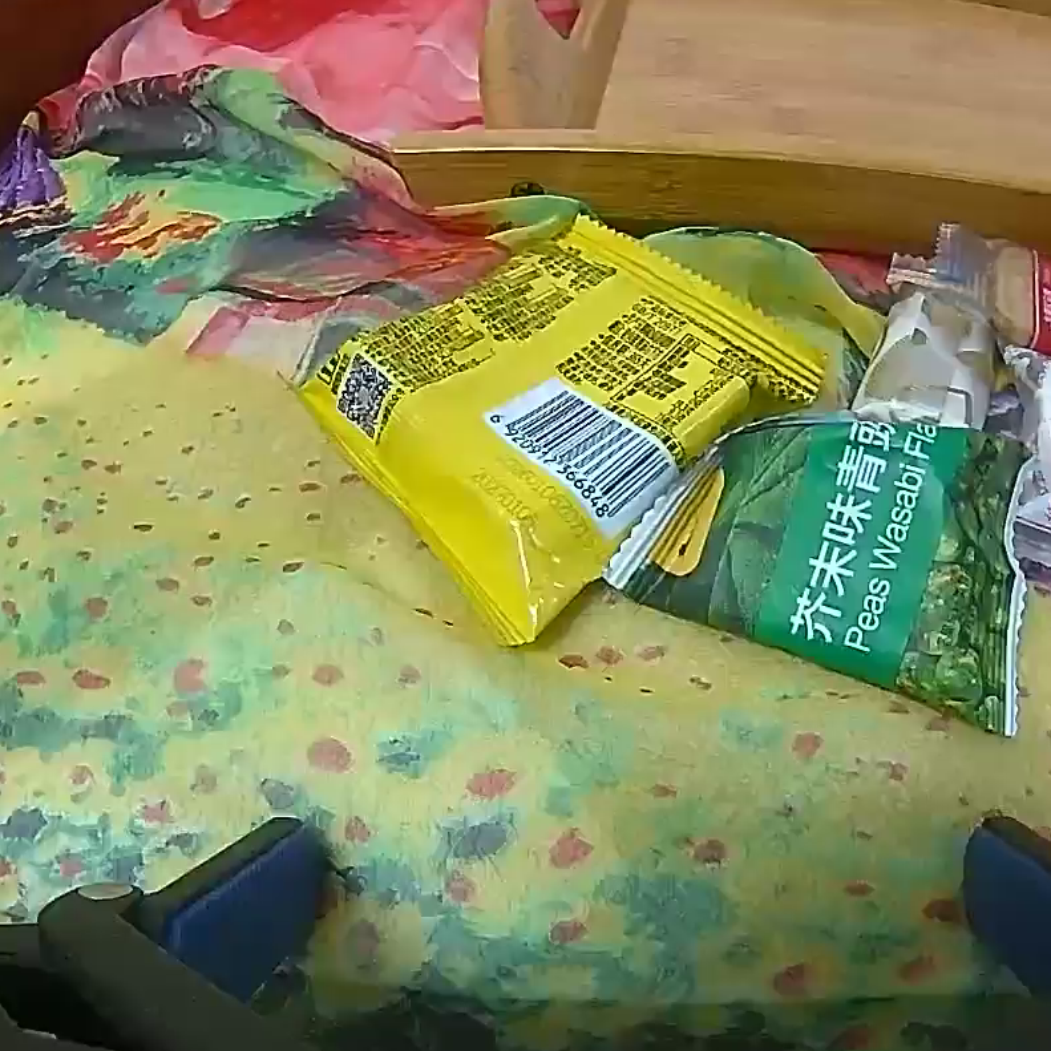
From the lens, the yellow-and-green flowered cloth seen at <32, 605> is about sixteen centimetres away.
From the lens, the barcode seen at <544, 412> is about seventeen centimetres away.
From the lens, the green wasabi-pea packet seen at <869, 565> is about fifteen centimetres away.
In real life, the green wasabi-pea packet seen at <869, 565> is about six centimetres long.
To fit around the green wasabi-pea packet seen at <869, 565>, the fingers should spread four centimetres.
